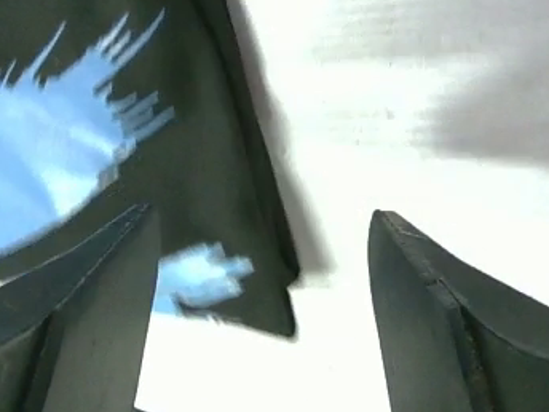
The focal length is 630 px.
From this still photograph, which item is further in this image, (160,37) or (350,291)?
(350,291)

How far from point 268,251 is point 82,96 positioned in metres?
0.07

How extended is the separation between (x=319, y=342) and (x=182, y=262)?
0.07 metres

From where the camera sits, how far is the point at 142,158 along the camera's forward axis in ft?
0.61

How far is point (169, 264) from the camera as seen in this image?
0.21m

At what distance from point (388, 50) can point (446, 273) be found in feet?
0.21

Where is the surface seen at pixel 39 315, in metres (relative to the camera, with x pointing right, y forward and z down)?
(-0.031, 0.084, 0.014)

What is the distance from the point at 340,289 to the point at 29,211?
11.1 centimetres

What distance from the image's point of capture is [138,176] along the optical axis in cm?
19.0

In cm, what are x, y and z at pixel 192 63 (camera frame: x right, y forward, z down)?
(-2.1, 16.2, -3.7)

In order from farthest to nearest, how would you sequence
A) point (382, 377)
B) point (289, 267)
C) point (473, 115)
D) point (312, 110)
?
point (382, 377) > point (289, 267) > point (312, 110) > point (473, 115)

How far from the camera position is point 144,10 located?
5.99 inches

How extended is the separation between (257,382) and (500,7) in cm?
21.9

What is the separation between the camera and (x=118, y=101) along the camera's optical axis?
0.17 m

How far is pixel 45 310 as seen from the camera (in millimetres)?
86

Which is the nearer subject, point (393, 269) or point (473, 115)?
point (393, 269)

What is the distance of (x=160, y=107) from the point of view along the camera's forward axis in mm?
171

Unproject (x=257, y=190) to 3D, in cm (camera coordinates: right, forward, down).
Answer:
(-0.5, 18.7, -0.5)

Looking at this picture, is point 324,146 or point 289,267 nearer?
point 324,146

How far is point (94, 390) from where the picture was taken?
101 millimetres

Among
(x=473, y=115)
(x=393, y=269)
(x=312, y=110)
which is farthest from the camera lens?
(x=312, y=110)

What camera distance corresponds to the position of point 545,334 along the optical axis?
0.252 ft

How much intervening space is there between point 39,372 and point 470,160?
11.6 cm
